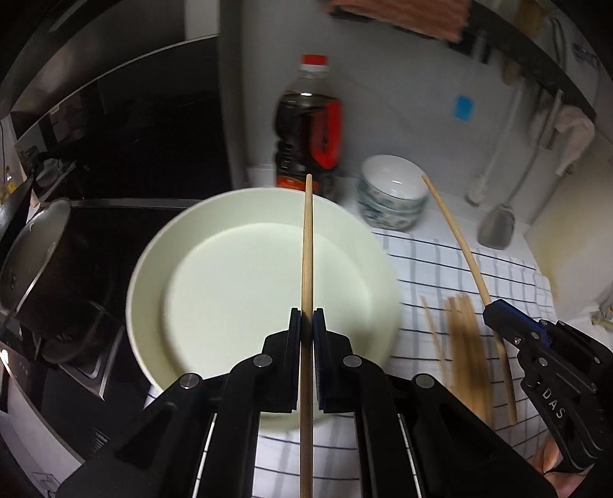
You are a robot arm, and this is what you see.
the point at (404, 144) distance from lens	14 inches
camera range to the point at (210, 206)	12 inches
distance between the point at (291, 408) and the point at (109, 200)	24 inches
the point at (330, 141) z-depth	11 inches
lens-to-point at (312, 64) distance	9 inches
closer: the point at (291, 408) or the point at (109, 200)	the point at (291, 408)
the point at (228, 325) observed depth	10 inches
